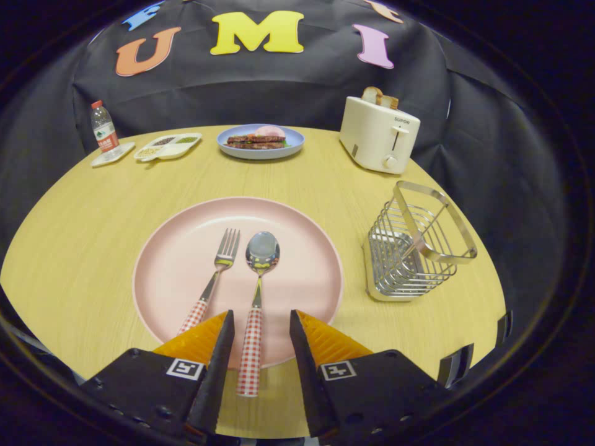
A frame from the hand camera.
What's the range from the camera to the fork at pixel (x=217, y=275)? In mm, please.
169 mm

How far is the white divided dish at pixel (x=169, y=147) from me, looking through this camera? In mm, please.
356 mm

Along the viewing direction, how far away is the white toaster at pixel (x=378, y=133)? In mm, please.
332 mm

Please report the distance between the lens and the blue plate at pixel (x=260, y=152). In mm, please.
337 mm

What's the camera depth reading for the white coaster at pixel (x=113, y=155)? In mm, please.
320 mm

